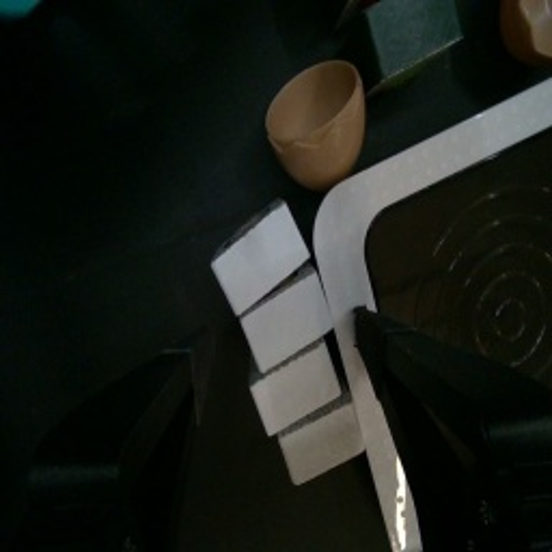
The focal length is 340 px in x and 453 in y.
How far are the surface at (x=402, y=98) and the surface at (x=227, y=83) from each other?
Answer:
Roughly 8.3 centimetres
Find the distance between the surface at (x=162, y=192) and the surface at (x=74, y=160).
Answer:
Roughly 4.5 centimetres
What's the straight distance from the surface at (x=264, y=499) over to the surface at (x=147, y=201)?
Answer:
Roughly 13.5 centimetres
